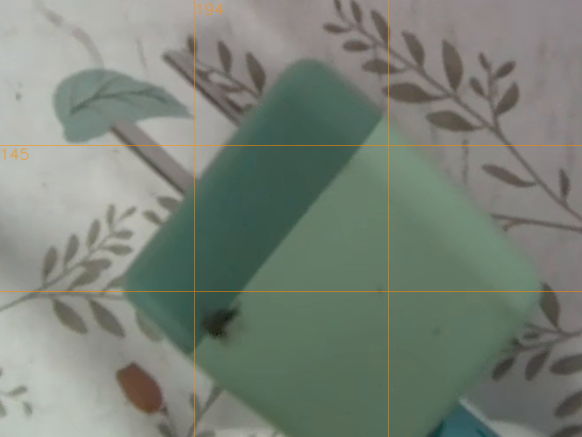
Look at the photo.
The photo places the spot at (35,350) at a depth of 12.0 cm.
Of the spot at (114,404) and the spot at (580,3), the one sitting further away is the spot at (114,404).
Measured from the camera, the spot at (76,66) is 10.9 cm away.
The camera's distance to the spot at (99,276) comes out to 11.6 cm.
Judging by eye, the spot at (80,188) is 11.3 cm from the camera.
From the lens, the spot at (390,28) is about 9.7 cm away.
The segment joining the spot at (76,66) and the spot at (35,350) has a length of 4.9 cm.
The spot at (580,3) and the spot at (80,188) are 9.3 cm apart.
